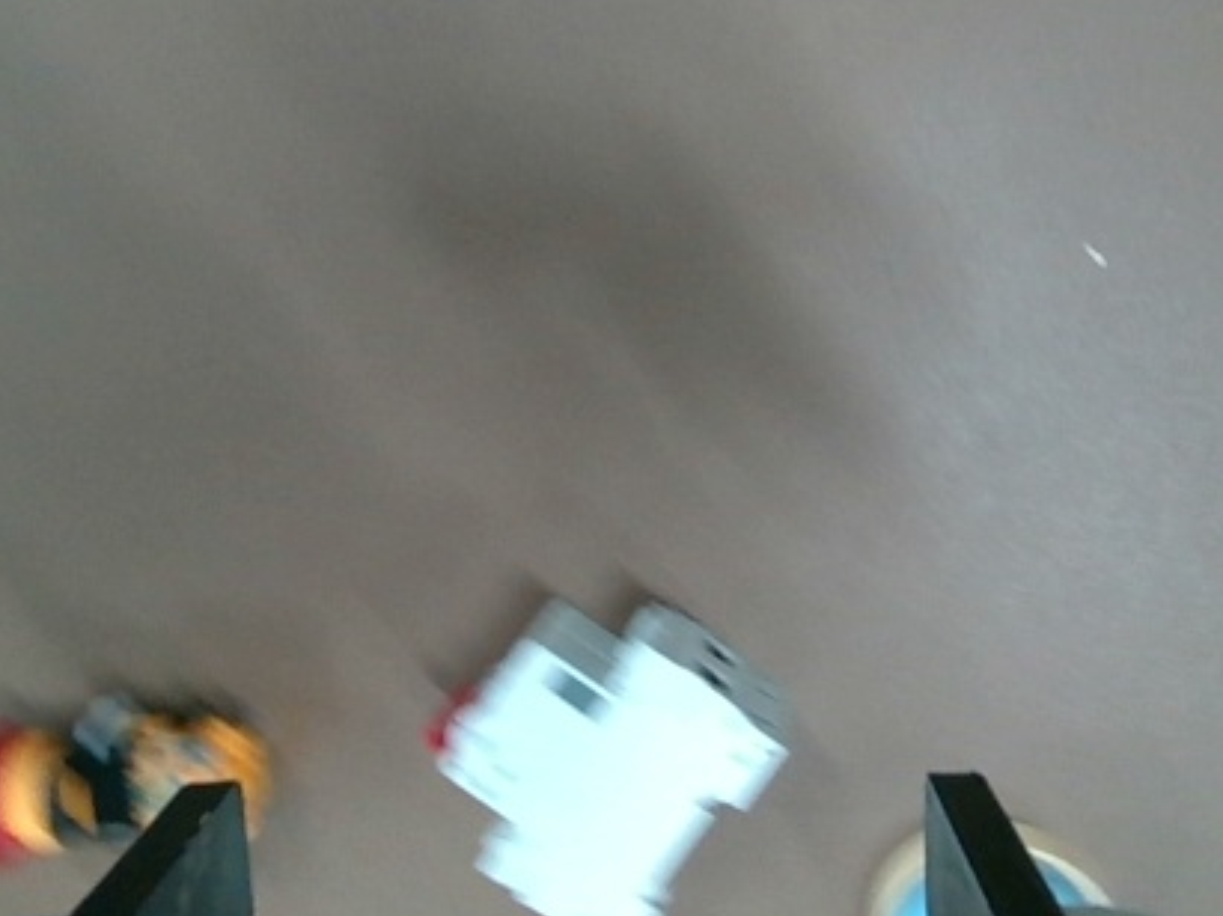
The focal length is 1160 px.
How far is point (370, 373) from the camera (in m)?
0.319
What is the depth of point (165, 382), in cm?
32.8
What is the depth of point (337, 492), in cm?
32.5
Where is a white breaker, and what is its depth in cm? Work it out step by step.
Location: (605, 744)
Opposite edges: (508, 888), (701, 628)
Size in the image = √((701 - 508)² + (888 - 628)²) = 324 px
Physical size ≈ 8.3 cm
Distance = focal length × physical size / size in the image = 1160 × 8.3 / 324 = 29.7 cm
